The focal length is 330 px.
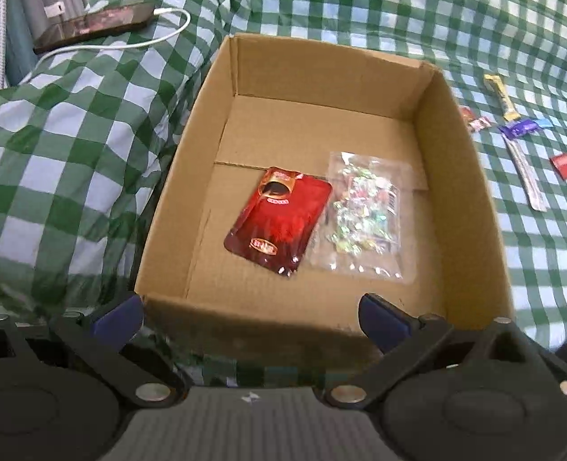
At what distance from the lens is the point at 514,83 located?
56.0cm

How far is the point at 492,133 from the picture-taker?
482 millimetres

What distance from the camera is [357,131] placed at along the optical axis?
1.368 feet

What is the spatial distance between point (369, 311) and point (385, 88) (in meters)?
0.36

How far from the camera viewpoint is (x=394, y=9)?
0.53 metres

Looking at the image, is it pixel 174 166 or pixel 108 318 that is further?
pixel 174 166

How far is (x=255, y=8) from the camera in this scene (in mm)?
546

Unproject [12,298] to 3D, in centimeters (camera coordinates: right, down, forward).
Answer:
(-21.1, 5.8, 19.4)

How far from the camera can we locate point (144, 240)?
26.9cm

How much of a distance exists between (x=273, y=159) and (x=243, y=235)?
0.11 m

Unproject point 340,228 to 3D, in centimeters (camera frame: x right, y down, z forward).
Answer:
(5.7, -0.1, 33.1)

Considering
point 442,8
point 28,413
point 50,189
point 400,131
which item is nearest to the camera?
point 28,413

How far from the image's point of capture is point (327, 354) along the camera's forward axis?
241 millimetres

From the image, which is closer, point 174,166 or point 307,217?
point 174,166

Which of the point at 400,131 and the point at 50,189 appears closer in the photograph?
the point at 50,189

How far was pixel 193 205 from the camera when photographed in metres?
0.30

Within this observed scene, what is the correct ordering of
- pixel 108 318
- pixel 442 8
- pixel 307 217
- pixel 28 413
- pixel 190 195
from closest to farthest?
pixel 28 413 → pixel 108 318 → pixel 190 195 → pixel 307 217 → pixel 442 8

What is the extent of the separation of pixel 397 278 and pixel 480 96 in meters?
0.46

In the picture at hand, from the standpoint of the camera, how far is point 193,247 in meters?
0.31

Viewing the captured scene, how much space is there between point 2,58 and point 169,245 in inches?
23.92

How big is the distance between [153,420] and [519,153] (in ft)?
2.03

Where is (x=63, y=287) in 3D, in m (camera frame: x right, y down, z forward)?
(-0.153, 0.043, 0.195)

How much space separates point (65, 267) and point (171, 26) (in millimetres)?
314
